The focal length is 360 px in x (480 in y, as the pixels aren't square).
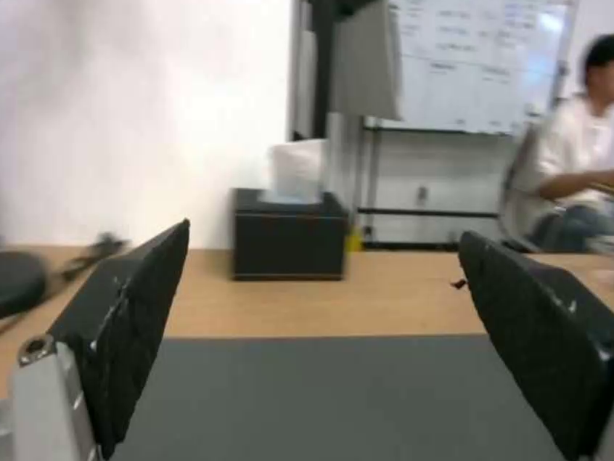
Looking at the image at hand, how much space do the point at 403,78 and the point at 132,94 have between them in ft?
8.32

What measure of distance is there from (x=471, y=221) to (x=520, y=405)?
3.16 metres

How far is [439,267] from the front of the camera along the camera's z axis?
719 mm

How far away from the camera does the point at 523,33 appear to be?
2.89 m

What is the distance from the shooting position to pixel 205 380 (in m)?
0.39

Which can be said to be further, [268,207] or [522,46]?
[522,46]

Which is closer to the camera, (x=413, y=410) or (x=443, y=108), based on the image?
(x=413, y=410)

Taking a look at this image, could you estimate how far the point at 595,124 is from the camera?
1.94 m

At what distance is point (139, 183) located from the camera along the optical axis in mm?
659

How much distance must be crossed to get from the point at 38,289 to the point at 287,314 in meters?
0.36

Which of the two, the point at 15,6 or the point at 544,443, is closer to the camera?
the point at 544,443

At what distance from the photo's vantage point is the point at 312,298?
57.0cm

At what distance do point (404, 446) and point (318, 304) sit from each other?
0.772 feet

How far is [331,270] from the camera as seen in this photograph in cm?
62.1

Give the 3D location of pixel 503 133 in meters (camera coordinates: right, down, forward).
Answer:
(1.682, -0.625, 3.077)

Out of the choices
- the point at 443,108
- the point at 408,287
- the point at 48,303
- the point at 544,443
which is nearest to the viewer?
the point at 544,443

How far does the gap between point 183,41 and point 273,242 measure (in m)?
0.31

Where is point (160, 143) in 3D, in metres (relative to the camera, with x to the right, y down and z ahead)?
(-0.274, -0.122, 0.651)

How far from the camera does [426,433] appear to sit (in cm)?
36.2

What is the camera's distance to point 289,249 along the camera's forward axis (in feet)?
1.96

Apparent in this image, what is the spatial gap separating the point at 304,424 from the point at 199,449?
10.4 centimetres

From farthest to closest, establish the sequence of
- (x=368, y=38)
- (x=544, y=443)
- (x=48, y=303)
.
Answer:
(x=368, y=38) > (x=48, y=303) > (x=544, y=443)

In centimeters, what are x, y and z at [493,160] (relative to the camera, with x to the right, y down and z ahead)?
(169.3, -47.9, 326.1)
